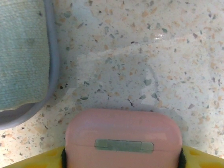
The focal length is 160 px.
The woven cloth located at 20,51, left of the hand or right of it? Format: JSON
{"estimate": "left"}
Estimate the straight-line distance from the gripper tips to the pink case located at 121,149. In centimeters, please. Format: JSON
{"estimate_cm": 2.4}
